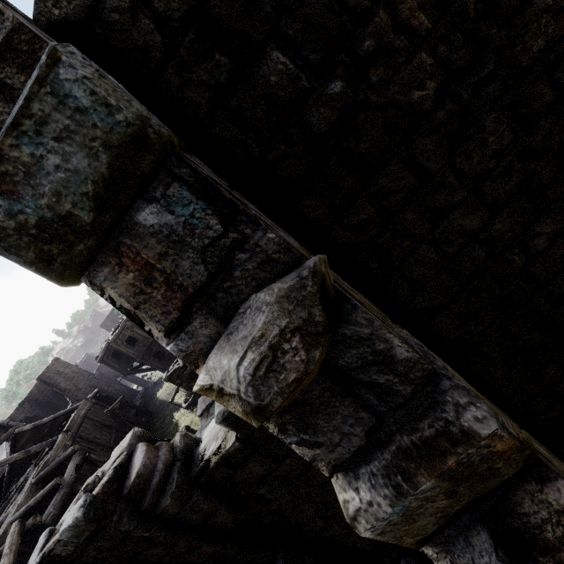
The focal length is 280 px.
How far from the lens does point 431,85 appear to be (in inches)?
98.4

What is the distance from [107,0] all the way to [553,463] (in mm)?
4087

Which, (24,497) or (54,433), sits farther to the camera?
(54,433)

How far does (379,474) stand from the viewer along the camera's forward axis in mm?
1252

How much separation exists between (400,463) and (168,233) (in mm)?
1413

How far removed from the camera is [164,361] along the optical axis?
2708 centimetres

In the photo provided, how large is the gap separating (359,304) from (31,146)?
146cm

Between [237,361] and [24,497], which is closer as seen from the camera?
[237,361]

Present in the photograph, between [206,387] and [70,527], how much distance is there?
385cm

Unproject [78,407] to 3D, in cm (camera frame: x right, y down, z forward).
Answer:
(-1600, 989, 2222)

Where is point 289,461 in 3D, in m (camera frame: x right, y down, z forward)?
(0.11, 2.62, 4.12)

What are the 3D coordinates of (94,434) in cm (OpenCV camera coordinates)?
(-1375, 1116, 2070)

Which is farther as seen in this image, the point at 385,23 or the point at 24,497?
the point at 24,497

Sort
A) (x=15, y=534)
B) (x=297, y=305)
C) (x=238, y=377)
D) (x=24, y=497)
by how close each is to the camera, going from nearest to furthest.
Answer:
(x=238, y=377)
(x=297, y=305)
(x=15, y=534)
(x=24, y=497)

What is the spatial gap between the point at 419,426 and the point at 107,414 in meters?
23.7

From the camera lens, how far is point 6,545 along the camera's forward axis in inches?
404

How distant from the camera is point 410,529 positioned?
1269 mm

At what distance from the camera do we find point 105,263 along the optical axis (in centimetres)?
127

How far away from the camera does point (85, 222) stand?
45.9 inches

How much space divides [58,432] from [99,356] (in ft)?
22.3

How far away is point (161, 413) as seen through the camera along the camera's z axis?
2658 cm

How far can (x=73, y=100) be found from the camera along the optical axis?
3.33 ft

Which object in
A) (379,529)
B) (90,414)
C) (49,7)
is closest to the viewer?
(379,529)
